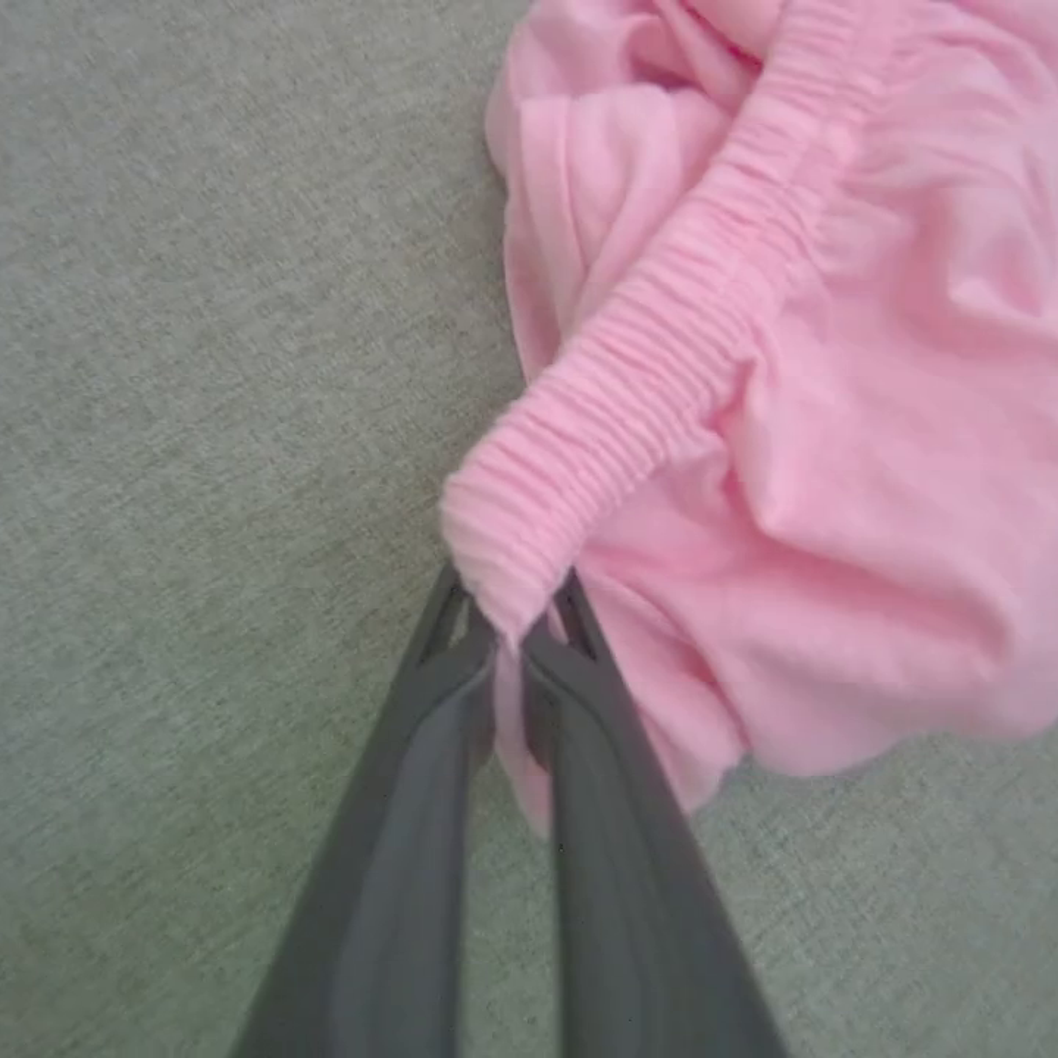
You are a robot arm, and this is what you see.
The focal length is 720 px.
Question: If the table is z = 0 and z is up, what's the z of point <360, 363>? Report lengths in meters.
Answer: 0.000

